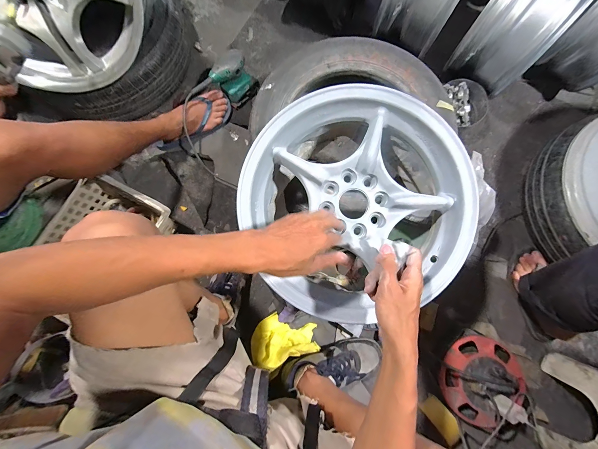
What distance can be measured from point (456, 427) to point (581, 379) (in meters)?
0.325

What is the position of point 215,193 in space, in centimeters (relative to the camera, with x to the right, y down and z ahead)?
(-25.3, -9.5, 77.9)

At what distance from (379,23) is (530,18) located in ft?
1.168

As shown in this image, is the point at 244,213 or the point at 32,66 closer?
the point at 244,213

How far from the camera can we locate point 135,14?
602mm

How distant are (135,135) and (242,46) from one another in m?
0.534

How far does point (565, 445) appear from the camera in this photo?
2.001 feet

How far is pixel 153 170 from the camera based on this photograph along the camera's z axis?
811 millimetres

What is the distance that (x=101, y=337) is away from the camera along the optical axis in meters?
0.317

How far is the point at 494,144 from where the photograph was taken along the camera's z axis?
830 mm

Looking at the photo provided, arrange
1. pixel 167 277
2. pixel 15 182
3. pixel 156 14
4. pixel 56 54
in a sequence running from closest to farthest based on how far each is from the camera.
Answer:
pixel 167 277 < pixel 15 182 < pixel 56 54 < pixel 156 14

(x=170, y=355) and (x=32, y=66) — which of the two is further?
(x=32, y=66)

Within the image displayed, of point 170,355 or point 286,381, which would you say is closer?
point 170,355

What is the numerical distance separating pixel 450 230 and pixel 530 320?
1.654 ft

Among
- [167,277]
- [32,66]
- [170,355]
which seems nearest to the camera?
[167,277]

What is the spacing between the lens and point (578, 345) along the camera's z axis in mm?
703

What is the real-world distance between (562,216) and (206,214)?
0.958 meters

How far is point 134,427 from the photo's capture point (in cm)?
23.7

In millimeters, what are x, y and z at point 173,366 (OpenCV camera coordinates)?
(-180, 202, 368)

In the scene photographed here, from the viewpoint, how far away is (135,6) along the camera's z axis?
1.936 feet

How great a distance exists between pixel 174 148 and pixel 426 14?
0.812 meters

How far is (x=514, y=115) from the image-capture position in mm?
837

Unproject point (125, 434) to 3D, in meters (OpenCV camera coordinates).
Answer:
(-0.151, 0.183, 0.225)
